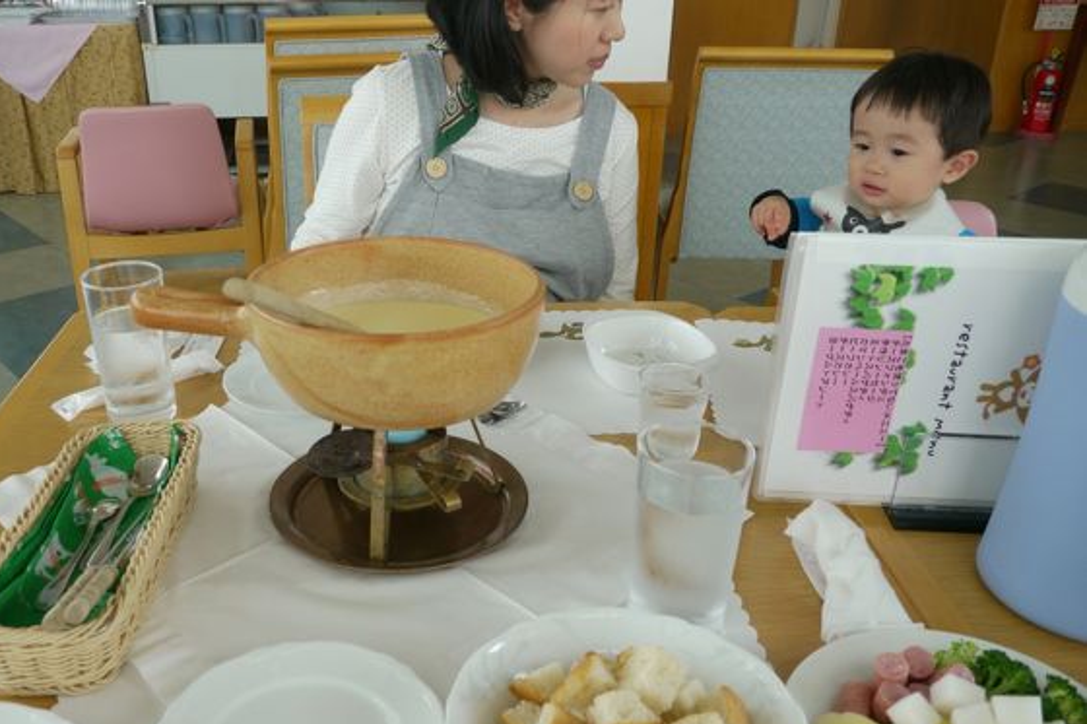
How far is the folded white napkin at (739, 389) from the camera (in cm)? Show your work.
Edge pixels: (740, 320), (732, 435)
True span ≈ 13.8 cm
Apparent span = √((740 − 732)² + (435 − 320)²) = 115 px
Focal length ≈ 950 px
Distance from the camera = focal length × true span ÷ apparent span = 950 × 13.8 ÷ 115 = 114.0 cm
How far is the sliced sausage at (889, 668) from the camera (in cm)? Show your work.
Edge pixels: (873, 667), (909, 667)
True span ≈ 2.5 cm
Apparent span = 909 − 873 = 36 px
Distance from the camera = focal length × true span ÷ apparent span = 950 × 2.5 ÷ 36 = 66.0 cm
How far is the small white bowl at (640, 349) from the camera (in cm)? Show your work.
Edge pixels: (586, 352), (716, 352)
True span ≈ 15.8 cm
Apparent span = 716 − 586 = 130 px
Distance from the camera = focal length × true span ÷ apparent span = 950 × 15.8 ÷ 130 = 115.5 cm
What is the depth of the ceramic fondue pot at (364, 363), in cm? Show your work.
Edge pixels: (131, 304), (545, 304)
True span ≈ 30.3 cm
Apparent span = 545 − 131 = 414 px
Distance from the camera = focal length × true span ÷ apparent span = 950 × 30.3 ÷ 414 = 69.5 cm
